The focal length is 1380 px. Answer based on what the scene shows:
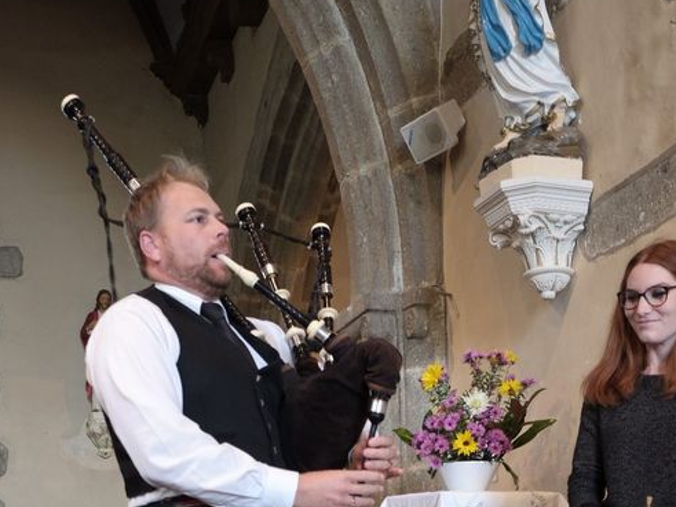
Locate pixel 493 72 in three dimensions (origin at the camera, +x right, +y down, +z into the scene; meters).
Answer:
(0.46, -0.53, 4.07)

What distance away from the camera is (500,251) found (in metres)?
4.50

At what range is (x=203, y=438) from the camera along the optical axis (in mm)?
2065

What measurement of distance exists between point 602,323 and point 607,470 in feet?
3.22

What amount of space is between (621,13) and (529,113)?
1.27 ft

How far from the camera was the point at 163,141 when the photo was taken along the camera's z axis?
9.33m

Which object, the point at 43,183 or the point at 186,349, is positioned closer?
the point at 186,349

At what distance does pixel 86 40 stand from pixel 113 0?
14.1 inches

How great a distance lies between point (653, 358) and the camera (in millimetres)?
2897

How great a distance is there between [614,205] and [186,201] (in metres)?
1.76

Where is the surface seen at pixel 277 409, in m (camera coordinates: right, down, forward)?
(-0.10, 0.26, 2.31)

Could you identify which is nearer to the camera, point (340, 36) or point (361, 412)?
point (361, 412)

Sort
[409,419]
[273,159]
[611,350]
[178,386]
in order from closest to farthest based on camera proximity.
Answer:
[178,386], [611,350], [409,419], [273,159]

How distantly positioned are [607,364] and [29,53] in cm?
693

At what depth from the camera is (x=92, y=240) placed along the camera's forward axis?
29.6 ft

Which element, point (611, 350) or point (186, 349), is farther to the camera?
point (611, 350)

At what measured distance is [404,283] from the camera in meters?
4.99

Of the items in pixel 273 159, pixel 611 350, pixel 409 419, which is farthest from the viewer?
pixel 273 159

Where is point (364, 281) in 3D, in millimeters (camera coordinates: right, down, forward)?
(95, 102, 5026)

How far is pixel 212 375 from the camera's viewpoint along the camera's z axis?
86.6 inches

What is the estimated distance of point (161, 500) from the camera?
85.4 inches

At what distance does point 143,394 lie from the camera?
2081 mm

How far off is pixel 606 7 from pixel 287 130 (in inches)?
156
